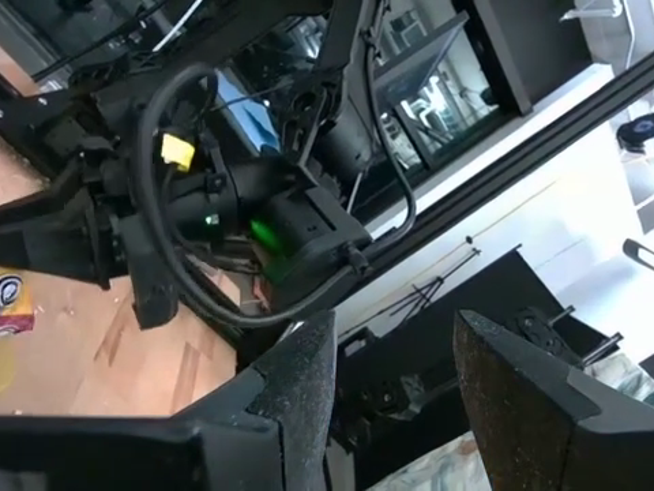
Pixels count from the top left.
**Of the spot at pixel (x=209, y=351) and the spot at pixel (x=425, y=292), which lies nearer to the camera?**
the spot at pixel (x=209, y=351)

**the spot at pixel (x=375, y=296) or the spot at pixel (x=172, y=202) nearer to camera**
the spot at pixel (x=172, y=202)

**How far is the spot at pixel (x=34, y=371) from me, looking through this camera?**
about 0.354 metres

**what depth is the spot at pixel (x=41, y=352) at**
about 0.371 metres

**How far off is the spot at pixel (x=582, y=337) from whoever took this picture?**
about 2.442 metres

